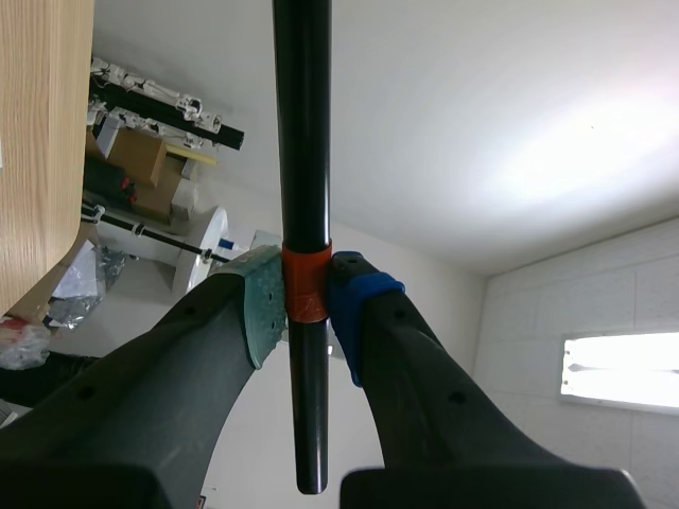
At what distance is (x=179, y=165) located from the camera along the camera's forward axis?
226.9cm

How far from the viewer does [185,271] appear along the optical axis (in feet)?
6.502

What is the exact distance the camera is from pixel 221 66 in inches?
60.63

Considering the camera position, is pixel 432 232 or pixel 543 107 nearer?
pixel 543 107

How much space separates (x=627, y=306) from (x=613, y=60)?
1.222 metres

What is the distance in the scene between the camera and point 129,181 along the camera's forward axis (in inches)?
80.11

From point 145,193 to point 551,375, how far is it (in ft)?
7.781

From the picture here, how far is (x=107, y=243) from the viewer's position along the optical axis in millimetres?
2215

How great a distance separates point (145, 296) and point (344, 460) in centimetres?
155.7

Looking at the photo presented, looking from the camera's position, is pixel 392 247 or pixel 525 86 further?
pixel 392 247

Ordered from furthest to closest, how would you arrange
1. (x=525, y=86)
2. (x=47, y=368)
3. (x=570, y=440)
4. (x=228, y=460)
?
(x=228, y=460)
(x=570, y=440)
(x=47, y=368)
(x=525, y=86)

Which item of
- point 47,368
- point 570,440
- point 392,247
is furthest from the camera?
point 392,247

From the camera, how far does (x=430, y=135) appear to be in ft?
5.393

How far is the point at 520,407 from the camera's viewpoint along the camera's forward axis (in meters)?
2.347

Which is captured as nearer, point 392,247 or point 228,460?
point 228,460

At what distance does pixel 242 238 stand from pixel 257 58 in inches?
49.76

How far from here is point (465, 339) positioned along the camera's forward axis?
2936 mm

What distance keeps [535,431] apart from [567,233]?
3.489ft

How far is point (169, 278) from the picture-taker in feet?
7.959

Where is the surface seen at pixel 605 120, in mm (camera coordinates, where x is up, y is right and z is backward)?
(436, 855, -1354)

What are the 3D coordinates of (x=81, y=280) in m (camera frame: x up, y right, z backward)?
(-0.126, -1.177, -1.823)

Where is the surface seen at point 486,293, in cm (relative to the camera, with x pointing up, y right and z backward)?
(-30.0, 102.3, -302.8)

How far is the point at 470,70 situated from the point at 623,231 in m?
1.288
